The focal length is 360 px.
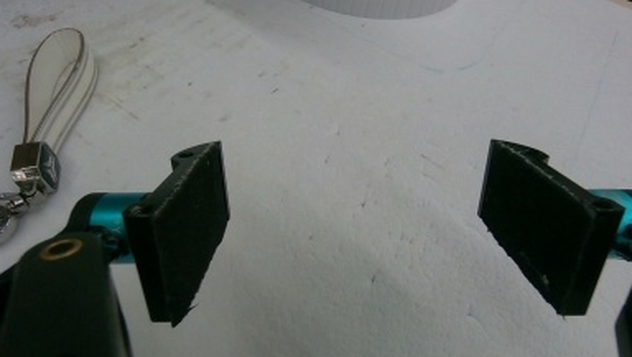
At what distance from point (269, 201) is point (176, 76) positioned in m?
0.09

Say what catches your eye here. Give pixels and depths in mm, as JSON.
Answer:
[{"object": "grey strap", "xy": [55, 84], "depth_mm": 172}]

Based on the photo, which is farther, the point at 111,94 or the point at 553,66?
the point at 553,66

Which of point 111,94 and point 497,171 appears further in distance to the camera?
point 111,94

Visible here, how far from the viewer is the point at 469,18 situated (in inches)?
10.00

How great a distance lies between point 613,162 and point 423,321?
0.14m

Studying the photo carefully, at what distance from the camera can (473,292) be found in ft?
0.44

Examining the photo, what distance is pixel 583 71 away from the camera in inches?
8.93

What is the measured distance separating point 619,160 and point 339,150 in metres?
0.15

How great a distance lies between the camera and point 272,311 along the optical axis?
0.12 metres

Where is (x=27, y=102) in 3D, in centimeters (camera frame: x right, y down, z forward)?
(-12.6, -3.3, 15.9)

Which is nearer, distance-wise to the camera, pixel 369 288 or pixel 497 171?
pixel 497 171

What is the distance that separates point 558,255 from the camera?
0.244ft

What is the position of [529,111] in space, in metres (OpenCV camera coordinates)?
(0.121, -0.038, 0.199)

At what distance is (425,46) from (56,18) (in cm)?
22.1

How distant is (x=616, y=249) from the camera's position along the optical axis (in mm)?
73

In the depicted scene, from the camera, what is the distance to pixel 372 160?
16.8 cm

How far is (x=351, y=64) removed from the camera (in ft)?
0.69
